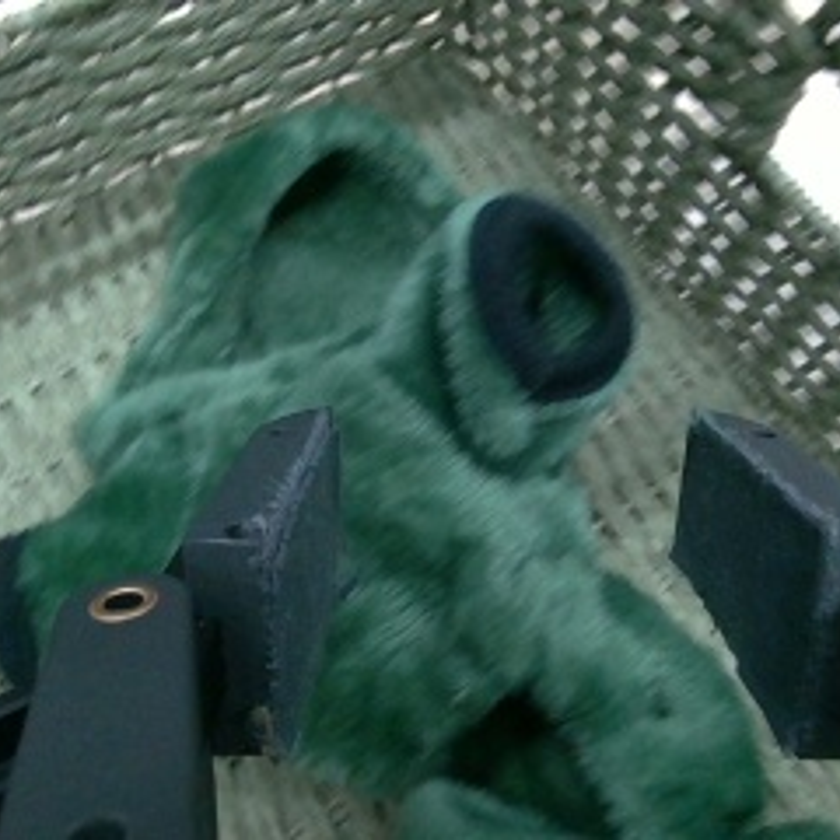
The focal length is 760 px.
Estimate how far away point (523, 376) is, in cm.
15.5
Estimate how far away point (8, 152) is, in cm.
23.9
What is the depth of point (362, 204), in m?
0.214
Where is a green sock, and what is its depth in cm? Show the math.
Location: (439, 526)
Endpoints: (371, 788), (628, 283)
Size in the image = sqrt((628 - 371)^2 + (788 - 283)^2) = 567 px
Actual size: about 12.1 cm
Distance from the camera = focal length * actual size / size in the image = 760 * 12.1 / 567 = 16.2 cm
